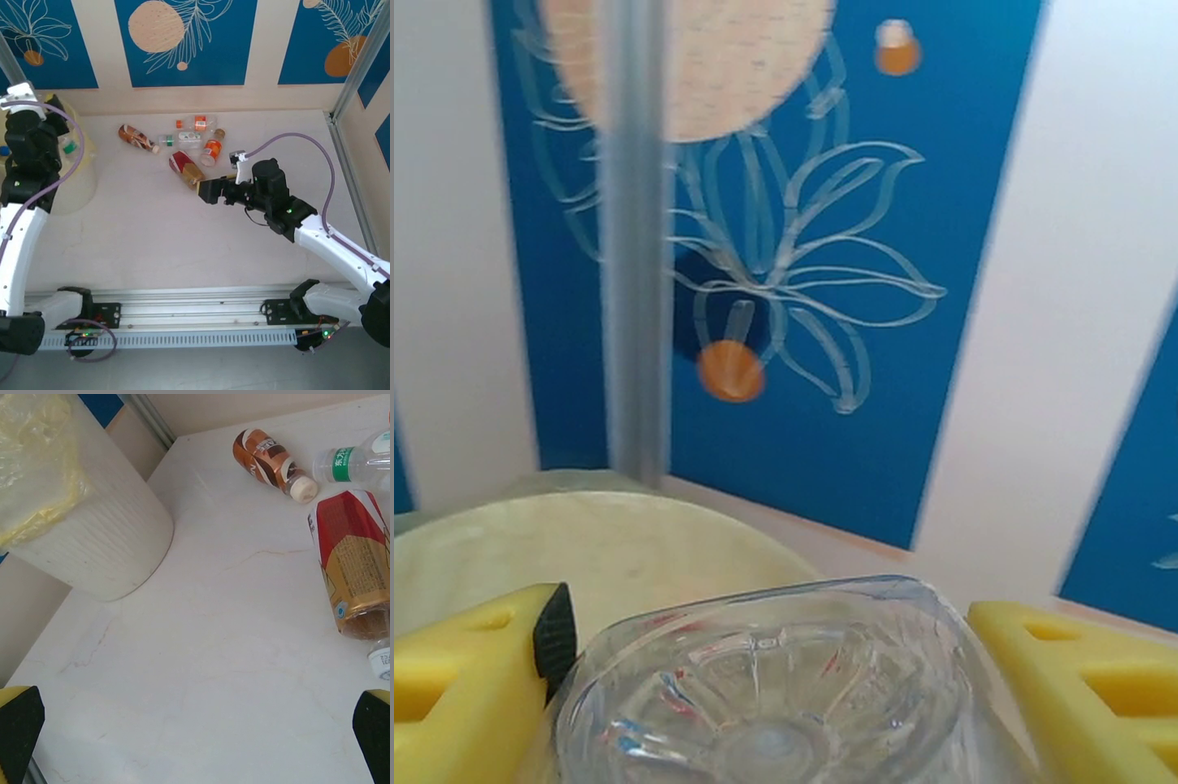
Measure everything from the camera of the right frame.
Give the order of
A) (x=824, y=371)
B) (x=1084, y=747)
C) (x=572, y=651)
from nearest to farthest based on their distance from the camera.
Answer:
(x=1084, y=747) < (x=572, y=651) < (x=824, y=371)

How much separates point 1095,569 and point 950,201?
31.9 cm

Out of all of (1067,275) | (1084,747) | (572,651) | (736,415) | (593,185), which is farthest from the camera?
(736,415)

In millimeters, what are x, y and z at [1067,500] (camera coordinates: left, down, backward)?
(-222, 86, -509)

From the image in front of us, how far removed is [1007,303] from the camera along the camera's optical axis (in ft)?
1.51

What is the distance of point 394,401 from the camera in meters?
0.35

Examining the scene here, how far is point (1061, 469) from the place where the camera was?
1.640 feet

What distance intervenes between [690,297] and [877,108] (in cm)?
21.5

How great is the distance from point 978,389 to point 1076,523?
0.448 feet

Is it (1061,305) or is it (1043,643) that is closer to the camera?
(1043,643)

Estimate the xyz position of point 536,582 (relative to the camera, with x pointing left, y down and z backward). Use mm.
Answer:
(137, 105, -349)

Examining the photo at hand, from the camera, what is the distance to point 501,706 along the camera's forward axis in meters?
0.07

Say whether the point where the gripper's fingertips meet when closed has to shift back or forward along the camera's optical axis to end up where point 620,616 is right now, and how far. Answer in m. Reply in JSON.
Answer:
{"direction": "forward", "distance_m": 0.276}

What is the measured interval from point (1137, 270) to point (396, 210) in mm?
445

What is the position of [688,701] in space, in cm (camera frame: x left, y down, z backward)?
(1.6, 5.2, -10.7)

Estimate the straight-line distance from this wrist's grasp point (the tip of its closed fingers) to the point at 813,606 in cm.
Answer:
1.9

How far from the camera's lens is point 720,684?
0.355ft

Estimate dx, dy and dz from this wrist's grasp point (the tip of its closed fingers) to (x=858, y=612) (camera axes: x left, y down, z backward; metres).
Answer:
(-0.013, 0.003, -0.016)

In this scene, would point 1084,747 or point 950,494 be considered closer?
point 1084,747

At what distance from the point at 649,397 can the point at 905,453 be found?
0.778ft

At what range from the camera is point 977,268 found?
0.46 metres

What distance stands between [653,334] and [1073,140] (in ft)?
1.17

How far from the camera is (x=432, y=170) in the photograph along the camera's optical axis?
34.3 cm

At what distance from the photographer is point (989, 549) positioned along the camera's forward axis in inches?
21.76

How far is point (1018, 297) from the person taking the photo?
0.46 m

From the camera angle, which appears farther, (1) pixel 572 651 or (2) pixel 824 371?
(2) pixel 824 371

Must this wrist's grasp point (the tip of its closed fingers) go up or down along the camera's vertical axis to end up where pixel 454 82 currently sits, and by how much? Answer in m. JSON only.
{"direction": "up", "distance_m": 0.203}
